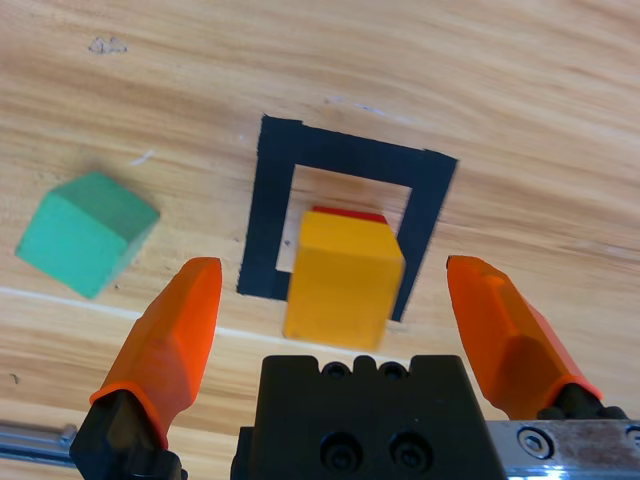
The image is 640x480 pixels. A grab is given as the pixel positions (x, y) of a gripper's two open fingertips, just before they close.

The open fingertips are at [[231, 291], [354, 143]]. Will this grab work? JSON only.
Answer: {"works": false, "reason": "slips"}

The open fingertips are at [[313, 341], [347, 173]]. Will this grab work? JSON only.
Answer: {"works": true}

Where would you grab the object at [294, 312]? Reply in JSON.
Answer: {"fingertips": [[267, 255], [406, 277]]}

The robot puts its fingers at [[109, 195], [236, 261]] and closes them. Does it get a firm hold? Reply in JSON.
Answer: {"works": false, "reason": "finger_hits_object"}

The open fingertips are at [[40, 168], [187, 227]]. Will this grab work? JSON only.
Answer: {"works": true}

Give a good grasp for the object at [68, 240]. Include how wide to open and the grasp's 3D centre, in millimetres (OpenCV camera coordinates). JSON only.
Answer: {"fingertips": [[31, 200], [159, 271]], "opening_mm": 73, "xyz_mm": [-119, -6, 209]}

